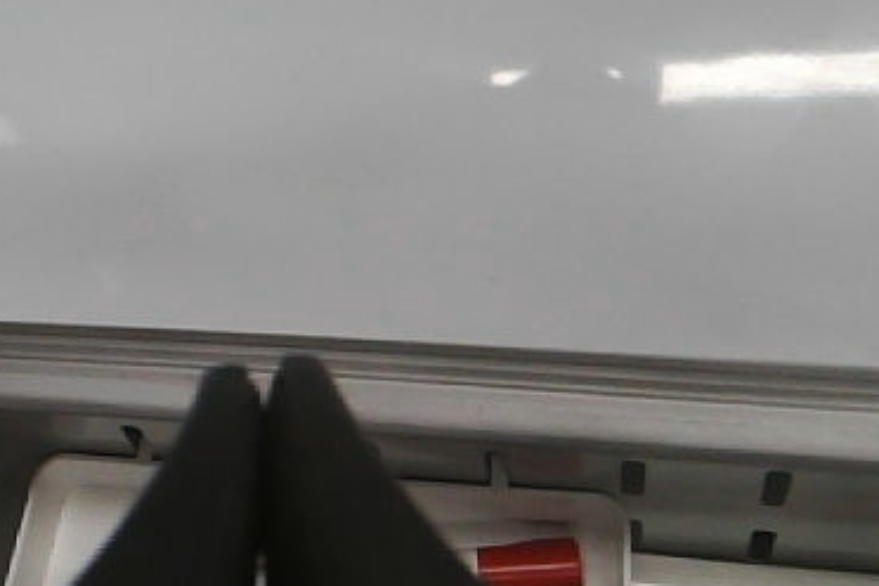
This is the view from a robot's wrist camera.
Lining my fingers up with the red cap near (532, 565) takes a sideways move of 8 centimeters to the right.
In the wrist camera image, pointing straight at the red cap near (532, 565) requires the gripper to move down.
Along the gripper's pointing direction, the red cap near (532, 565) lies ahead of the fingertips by 19 centimeters.
